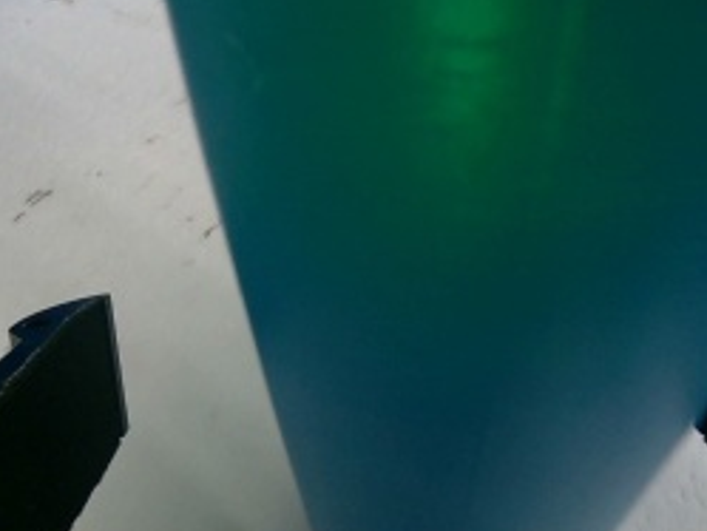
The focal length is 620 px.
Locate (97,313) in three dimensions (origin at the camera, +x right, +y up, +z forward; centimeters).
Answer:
(-3.7, -0.7, 8.9)

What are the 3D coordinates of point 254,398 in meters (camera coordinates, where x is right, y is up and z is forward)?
(-0.025, -0.034, 0.157)

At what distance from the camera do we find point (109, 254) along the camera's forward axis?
18.9 centimetres

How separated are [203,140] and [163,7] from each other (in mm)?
102

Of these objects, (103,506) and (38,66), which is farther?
(38,66)

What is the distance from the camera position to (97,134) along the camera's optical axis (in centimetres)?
22.6

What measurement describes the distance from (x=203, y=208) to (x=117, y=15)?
135 mm

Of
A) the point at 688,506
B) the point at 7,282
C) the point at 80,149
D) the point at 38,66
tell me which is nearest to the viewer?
the point at 688,506

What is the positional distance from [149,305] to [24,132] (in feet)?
0.34

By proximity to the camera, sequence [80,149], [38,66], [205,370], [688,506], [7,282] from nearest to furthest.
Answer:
1. [688,506]
2. [205,370]
3. [7,282]
4. [80,149]
5. [38,66]

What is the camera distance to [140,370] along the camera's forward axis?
6.42 inches

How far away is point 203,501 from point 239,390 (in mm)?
29

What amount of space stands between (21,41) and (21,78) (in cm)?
3.0

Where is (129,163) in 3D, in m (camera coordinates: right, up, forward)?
(-0.079, 0.036, 0.215)

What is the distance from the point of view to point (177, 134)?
22.4 centimetres

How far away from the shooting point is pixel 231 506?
0.459 feet

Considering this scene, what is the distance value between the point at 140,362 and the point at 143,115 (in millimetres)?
109

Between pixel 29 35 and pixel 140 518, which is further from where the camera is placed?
pixel 29 35

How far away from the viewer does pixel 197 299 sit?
17.7 cm

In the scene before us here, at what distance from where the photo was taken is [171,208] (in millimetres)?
200

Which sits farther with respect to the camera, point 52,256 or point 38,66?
point 38,66

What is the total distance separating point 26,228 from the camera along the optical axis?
0.20 meters

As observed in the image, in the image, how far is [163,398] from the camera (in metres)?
0.16
